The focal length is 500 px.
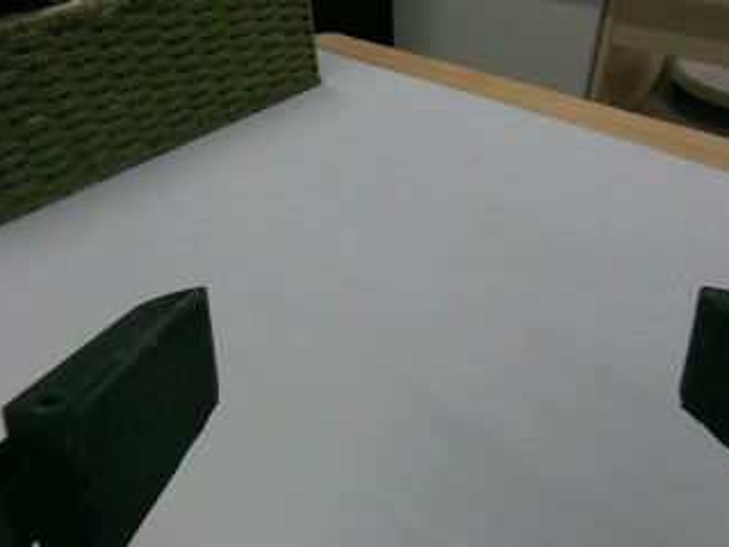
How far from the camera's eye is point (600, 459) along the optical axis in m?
0.203

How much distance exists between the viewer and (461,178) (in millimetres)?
369

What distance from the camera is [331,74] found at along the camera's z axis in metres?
0.543

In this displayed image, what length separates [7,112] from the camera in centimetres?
35.5

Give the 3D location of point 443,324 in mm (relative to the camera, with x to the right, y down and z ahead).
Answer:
(43, 28, 267)

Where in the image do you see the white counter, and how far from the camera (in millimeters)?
[445,229], 327 millimeters

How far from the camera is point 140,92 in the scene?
0.405m

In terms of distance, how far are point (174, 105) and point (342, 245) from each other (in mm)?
216

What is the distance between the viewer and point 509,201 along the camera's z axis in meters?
0.343

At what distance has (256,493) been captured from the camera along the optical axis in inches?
8.30

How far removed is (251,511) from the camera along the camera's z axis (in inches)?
8.08

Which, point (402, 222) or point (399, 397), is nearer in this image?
point (399, 397)

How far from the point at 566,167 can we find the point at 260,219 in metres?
0.231

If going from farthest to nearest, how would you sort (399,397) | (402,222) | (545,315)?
(402,222)
(545,315)
(399,397)

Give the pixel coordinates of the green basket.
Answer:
[103, 94]

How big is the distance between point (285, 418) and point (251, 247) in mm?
134

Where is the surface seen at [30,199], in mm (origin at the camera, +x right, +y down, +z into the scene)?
(-247, -55, 386)

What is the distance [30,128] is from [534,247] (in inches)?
14.10

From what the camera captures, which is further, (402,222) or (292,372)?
(402,222)
